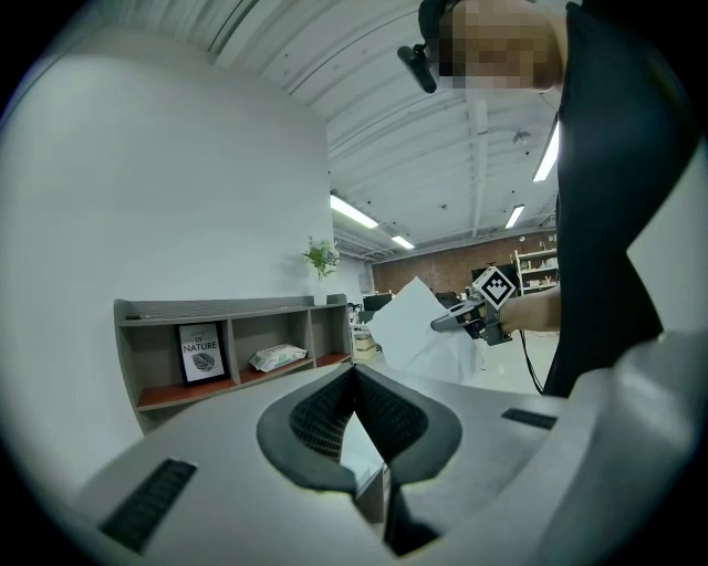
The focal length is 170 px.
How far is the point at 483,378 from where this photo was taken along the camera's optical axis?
1747 millimetres

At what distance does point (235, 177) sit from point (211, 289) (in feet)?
1.61

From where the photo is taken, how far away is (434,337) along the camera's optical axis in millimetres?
373

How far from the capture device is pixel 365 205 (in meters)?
2.85

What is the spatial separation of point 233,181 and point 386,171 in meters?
2.10

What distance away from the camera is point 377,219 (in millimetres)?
3403

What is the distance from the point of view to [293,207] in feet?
2.70

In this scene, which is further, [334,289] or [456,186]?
[456,186]

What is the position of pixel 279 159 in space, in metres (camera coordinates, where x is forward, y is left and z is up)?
(0.758, 0.418, 0.694)

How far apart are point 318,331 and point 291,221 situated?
1.949ft

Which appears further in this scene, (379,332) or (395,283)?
(395,283)

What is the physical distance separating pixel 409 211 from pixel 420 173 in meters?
1.09

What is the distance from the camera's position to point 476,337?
13.33 inches

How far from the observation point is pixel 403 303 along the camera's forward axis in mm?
432

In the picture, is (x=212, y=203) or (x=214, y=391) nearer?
(x=214, y=391)

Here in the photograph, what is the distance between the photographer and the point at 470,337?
342mm

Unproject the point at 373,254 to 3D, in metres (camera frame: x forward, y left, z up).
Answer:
(4.717, -0.543, 0.841)
